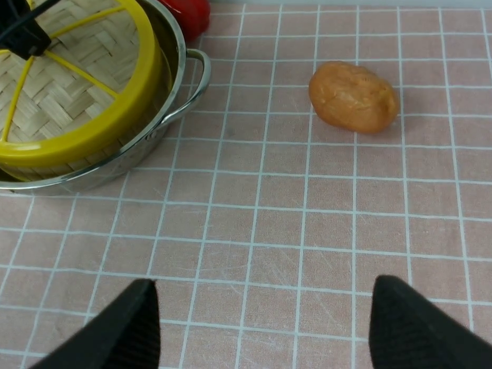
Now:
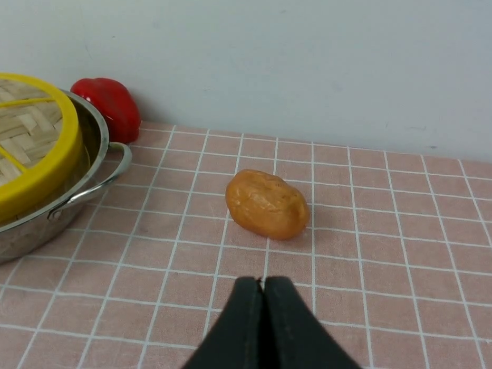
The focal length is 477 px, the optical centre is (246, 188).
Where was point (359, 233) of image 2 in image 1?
[453, 116]
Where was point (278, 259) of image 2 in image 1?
[367, 153]
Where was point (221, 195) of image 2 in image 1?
[303, 86]
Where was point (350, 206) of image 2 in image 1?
[442, 84]
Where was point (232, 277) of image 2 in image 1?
[322, 178]
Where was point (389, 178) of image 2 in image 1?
[487, 44]
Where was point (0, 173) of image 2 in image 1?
[94, 101]
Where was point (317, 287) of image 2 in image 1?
[409, 180]
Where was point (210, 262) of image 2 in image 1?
[299, 161]
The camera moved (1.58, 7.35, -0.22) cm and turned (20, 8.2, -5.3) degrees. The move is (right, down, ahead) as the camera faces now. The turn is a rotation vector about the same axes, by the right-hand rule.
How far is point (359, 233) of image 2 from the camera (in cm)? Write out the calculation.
In image 1: (453, 116)
Lens distortion: small
With the camera's turn undone = (453, 116) rotated by (-20, -8.2, 5.3) degrees = (376, 300)
Disparity in y = 300 - 233 = 67 px
Pixels from centre = 300 - 188 = 112 px
Depth = (focal length * move down - pixels from centre * move ahead) / disparity = (477 * 7.35 - 112 * (-0.22)) / 67 = (3505.95 - (-24.64)) / 67 = 3530.59 / 67 = 52.7 cm
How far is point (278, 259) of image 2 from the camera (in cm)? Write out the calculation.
In image 1: (367, 153)
Lens distortion: small
With the camera's turn undone = (367, 153) rotated by (-20, -8.2, 5.3) degrees = (294, 330)
Disparity in y = 330 - 259 = 71 px
Pixels from centre = 330 - 188 = 142 px
Depth = (focal length * move down - pixels from centre * move ahead) / disparity = (477 * 7.35 - 142 * (-0.22)) / 71 = (3505.95 - (-31.24)) / 71 = 3537.19 / 71 = 49.8 cm
